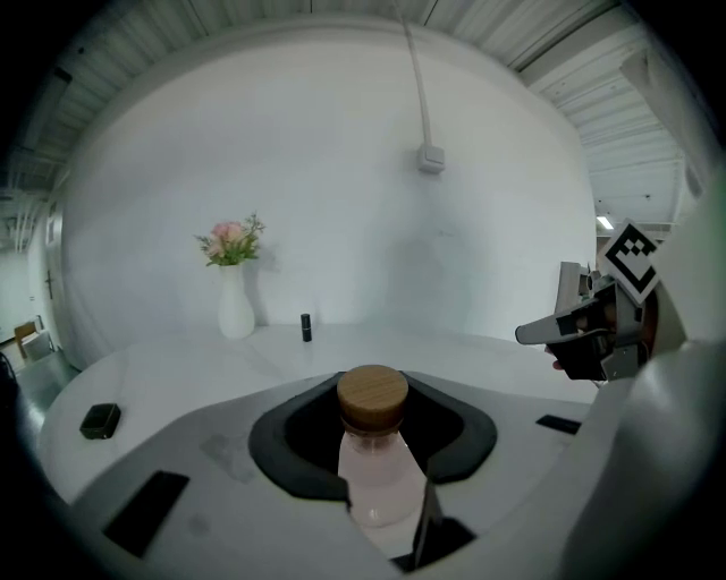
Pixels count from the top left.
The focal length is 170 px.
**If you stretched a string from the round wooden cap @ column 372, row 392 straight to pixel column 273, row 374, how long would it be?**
29.0 cm.

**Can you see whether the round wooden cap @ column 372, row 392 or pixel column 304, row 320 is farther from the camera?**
Pixel column 304, row 320.

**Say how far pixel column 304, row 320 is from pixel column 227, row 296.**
21.2 cm.

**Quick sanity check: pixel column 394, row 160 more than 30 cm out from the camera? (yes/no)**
Yes.

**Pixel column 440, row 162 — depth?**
46.3 cm.

